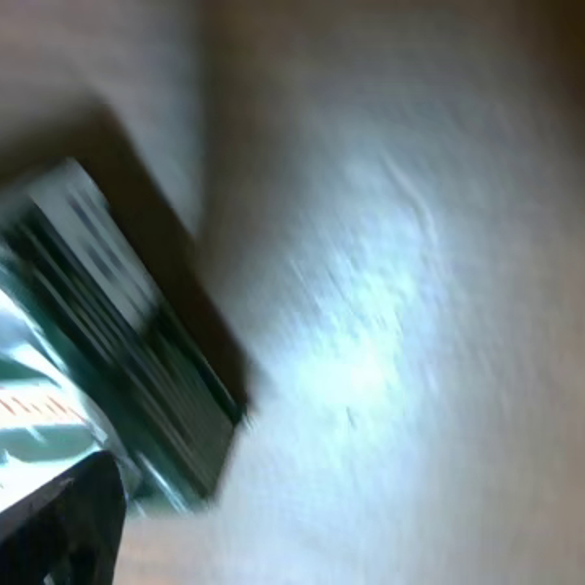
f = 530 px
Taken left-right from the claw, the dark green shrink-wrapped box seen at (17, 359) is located 5.1 cm left.
